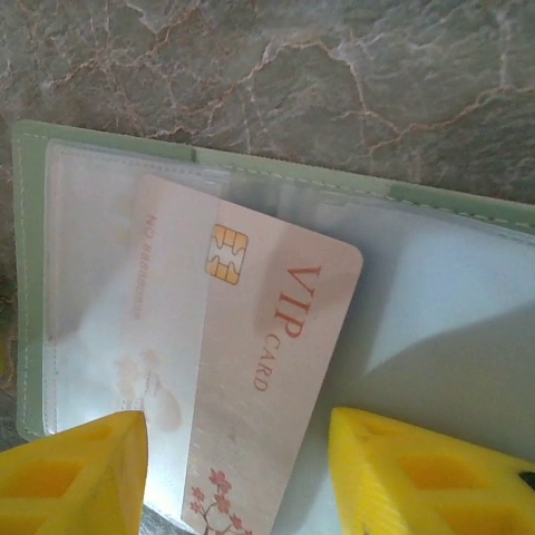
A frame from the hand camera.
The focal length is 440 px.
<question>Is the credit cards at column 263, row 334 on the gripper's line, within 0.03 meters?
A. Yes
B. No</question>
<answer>A</answer>
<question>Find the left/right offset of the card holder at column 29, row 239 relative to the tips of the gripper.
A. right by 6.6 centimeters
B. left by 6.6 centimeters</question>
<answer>B</answer>
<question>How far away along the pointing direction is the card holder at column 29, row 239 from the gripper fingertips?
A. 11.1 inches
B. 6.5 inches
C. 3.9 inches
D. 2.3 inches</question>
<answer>D</answer>
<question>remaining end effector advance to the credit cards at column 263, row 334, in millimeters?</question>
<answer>10 millimeters</answer>
